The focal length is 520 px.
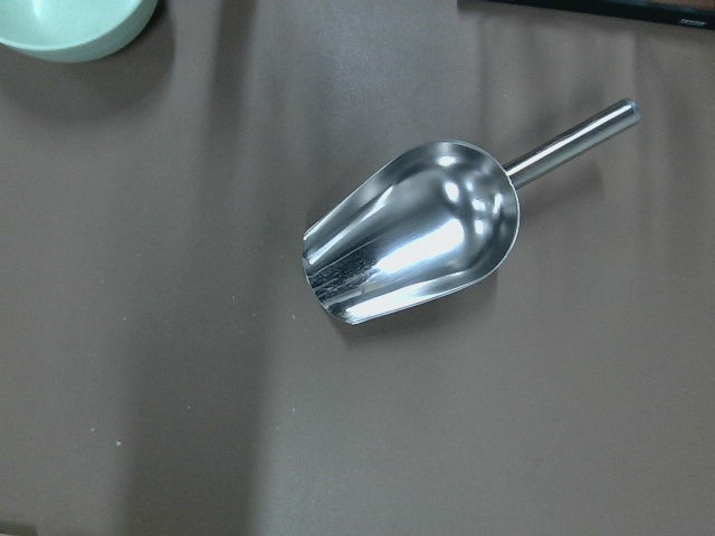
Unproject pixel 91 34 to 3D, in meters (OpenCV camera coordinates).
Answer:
(-0.192, -0.167, 0.369)

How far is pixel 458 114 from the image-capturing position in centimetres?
37.9

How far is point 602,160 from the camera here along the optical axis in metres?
0.381

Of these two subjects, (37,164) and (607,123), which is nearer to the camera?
(607,123)

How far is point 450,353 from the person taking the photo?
361 millimetres

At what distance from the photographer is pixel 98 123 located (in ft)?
1.199

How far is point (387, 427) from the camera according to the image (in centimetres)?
35.4

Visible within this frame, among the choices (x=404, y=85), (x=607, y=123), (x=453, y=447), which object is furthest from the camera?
(x=404, y=85)

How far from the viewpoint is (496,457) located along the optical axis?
0.356 meters

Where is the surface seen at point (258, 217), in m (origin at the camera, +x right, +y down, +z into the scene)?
(-0.071, -0.035, 0.364)

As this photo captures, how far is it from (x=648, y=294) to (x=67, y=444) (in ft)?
1.363

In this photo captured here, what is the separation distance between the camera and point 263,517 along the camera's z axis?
13.54 inches

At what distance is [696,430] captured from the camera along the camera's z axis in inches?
14.34

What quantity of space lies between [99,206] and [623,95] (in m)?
0.390

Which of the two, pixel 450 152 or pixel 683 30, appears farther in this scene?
pixel 683 30

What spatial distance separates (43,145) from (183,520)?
10.84 inches

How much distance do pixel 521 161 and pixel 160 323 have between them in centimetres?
26.4

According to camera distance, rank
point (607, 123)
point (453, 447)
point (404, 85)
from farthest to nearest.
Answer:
point (404, 85), point (453, 447), point (607, 123)

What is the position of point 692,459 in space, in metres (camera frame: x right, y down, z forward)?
(0.235, 0.136, 0.362)

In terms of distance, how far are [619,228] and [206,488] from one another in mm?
342

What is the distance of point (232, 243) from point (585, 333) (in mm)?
257

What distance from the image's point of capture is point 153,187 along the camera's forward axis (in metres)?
0.363
